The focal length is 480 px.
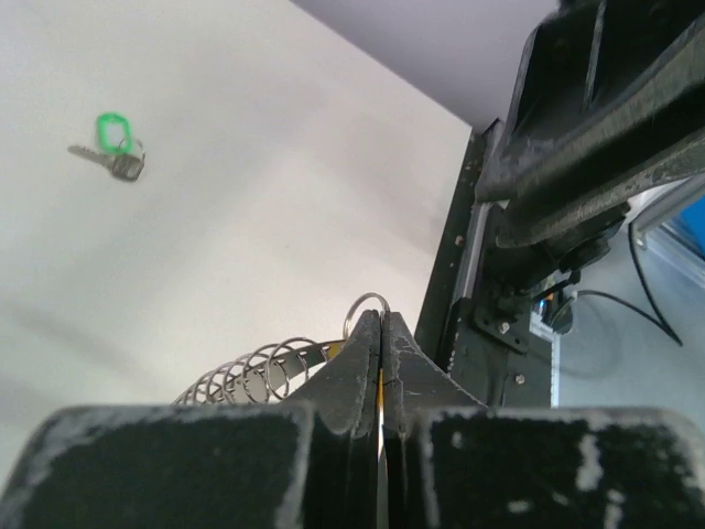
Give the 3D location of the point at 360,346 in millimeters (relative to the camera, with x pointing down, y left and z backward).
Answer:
(19, -2, -111)

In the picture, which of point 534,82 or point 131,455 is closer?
point 131,455

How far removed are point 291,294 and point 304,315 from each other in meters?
0.021

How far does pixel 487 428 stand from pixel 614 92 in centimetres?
12.5

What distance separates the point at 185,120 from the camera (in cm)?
45.0

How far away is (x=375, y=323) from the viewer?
0.427ft

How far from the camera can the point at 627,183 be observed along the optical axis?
12.3cm

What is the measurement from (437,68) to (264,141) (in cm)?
35.2

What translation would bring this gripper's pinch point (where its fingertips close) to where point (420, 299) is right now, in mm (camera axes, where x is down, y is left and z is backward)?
(15, -57, -309)

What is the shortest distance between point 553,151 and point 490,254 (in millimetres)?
392

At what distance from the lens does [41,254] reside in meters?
0.332

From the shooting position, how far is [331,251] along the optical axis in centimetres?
44.2

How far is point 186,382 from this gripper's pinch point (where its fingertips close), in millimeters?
222

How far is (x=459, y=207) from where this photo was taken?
0.571m

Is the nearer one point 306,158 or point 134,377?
point 134,377

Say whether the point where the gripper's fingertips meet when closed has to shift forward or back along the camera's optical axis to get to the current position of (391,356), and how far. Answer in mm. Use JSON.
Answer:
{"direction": "back", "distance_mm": 45}

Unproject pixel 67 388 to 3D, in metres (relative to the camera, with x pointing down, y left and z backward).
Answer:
(0.074, 0.170, -0.296)

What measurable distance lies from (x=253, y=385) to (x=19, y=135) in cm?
25.7

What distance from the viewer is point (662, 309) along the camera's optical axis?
0.650 meters

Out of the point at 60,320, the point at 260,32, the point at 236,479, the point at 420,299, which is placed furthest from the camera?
the point at 260,32

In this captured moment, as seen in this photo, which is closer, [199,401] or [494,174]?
[494,174]

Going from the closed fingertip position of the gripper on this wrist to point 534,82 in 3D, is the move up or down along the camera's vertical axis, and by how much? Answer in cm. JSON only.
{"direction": "up", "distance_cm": 7.7}

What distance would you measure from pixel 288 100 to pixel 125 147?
7.57 inches

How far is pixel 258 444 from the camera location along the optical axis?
3.3cm

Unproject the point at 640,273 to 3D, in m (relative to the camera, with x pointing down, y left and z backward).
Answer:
(0.014, -0.421, -0.661)

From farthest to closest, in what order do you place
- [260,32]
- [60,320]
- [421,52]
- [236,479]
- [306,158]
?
1. [421,52]
2. [260,32]
3. [306,158]
4. [60,320]
5. [236,479]

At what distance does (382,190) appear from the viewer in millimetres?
522
